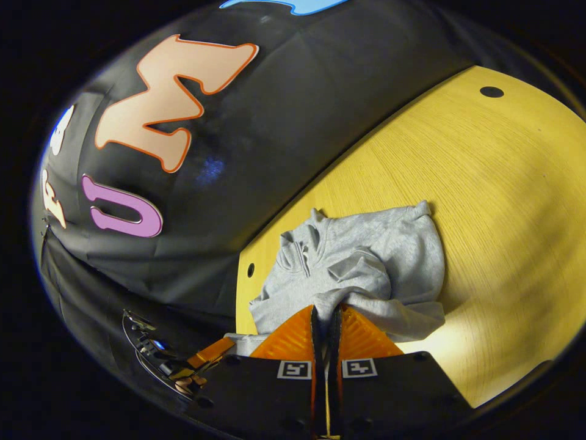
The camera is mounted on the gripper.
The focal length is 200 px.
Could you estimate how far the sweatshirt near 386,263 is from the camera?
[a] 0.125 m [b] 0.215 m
b
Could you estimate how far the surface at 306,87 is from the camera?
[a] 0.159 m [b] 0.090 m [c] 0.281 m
c
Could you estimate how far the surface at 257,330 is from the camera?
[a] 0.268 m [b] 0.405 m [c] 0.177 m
b
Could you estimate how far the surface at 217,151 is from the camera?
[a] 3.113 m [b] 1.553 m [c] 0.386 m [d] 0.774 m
c
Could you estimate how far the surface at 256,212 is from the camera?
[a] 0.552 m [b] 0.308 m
a
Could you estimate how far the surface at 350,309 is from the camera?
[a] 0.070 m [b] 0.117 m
b
